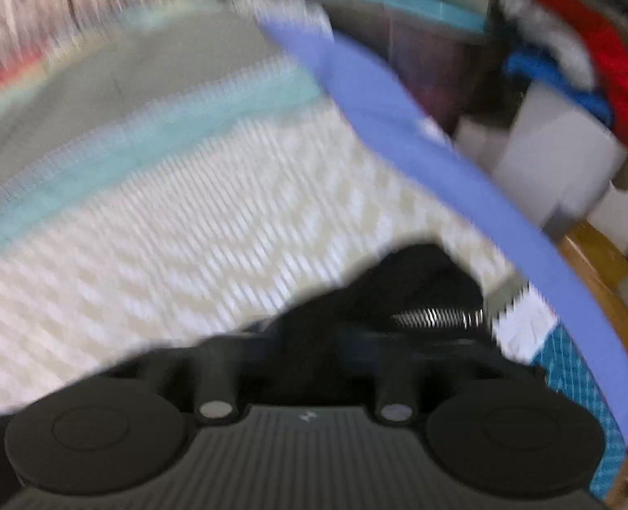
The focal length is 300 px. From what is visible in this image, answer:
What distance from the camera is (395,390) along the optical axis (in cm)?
6.5

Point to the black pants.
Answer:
(416,282)

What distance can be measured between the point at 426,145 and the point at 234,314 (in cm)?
19.1

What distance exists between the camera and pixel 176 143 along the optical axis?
217mm

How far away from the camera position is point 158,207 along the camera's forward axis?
0.653ft

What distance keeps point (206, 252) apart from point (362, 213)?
0.348ft

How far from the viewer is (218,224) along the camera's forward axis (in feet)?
0.646

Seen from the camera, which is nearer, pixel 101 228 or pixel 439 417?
pixel 439 417

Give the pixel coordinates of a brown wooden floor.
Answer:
[600,265]

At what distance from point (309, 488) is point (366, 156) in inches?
8.69

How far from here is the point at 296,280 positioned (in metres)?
0.185

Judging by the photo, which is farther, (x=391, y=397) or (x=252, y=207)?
(x=252, y=207)

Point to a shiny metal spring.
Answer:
[436,317]

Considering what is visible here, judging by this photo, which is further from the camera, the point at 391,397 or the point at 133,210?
the point at 133,210

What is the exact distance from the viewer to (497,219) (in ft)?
0.662

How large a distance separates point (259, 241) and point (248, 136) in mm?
88

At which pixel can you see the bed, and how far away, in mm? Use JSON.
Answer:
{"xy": [190, 253], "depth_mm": 190}

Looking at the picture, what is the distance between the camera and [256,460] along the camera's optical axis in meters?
0.045

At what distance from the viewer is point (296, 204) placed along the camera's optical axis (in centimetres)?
20.3

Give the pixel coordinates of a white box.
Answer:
(559, 151)

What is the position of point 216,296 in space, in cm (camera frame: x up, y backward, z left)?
(-2.6, -18.1, 6.0)

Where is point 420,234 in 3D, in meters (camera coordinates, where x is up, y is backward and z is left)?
(0.014, -0.198, -0.072)
